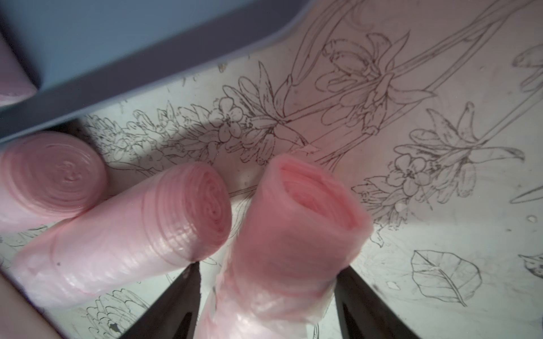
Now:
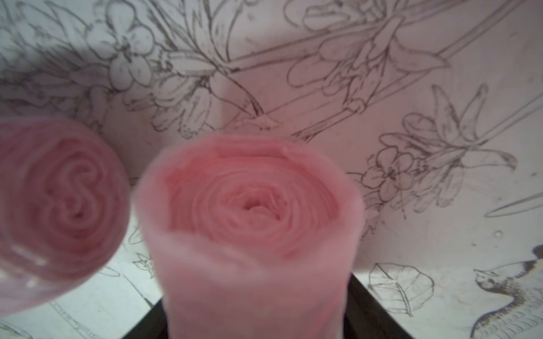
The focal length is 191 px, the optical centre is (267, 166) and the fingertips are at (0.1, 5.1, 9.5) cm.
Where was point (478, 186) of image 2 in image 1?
[493, 176]
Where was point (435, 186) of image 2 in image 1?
[451, 180]
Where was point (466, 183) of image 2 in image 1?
[480, 175]
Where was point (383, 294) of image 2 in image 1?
[428, 281]
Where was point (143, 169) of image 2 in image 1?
[236, 186]
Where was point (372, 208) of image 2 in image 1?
[400, 202]
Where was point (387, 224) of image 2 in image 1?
[416, 215]
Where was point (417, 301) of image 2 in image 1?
[466, 289]
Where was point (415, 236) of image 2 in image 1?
[445, 224]
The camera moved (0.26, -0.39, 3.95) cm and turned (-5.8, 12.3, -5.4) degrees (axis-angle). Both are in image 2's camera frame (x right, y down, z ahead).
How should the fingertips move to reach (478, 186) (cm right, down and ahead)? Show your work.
In image 1: (493, 176)
Lens distortion: small
Corrected for the turn = (493, 176) rotated by (5.8, -12.3, 5.4) degrees = (412, 172)
Shift in x = 412 − 478 = -66 px
Pixels from centre = 412 − 267 = 145 px
Depth = (focal length × move right − pixels from centre × move ahead) / shift = (191 × 0.26 − 145 × 3.95) / (-66) = (49.66 − 572.75) / (-66) = -523.09 / (-66) = 7.9 cm
Right of the camera = (x − centre x) × depth / focal length = (478 − 267) × 7.9 / 191 = 8.7 cm
Down from the camera = (y − centre y) × depth / focal length = (186 − 166) × 7.9 / 191 = 0.8 cm
From the fingertips = (right, down, depth) − fingertips = (8.7, 0.8, 7.9) − (0.1, 5.1, 9.5) = (8.6, -4.3, -1.6) cm
Between the fingers? no
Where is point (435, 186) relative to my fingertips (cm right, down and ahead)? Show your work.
In image 1: (451, 180)
Lens distortion: small
Corrected for the turn = (451, 180) rotated by (5.8, -12.3, 5.4) degrees = (383, 173)
Shift in x = 383 − 435 = -52 px
Pixels from centre = 383 − 267 = 116 px
Depth = (focal length × move right − pixels from centre × move ahead) / shift = (191 × 0.26 − 116 × 3.95) / (-52) = (49.66 − 458.2) / (-52) = -408.54 / (-52) = 7.9 cm
Right of the camera = (x − centre x) × depth / focal length = (435 − 267) × 7.9 / 191 = 6.9 cm
Down from the camera = (y − centre y) × depth / focal length = (186 − 166) × 7.9 / 191 = 0.8 cm
From the fingertips = (right, down, depth) − fingertips = (6.9, 0.8, 7.9) − (0.1, 5.1, 9.5) = (6.8, -4.3, -1.6) cm
Between the fingers? no
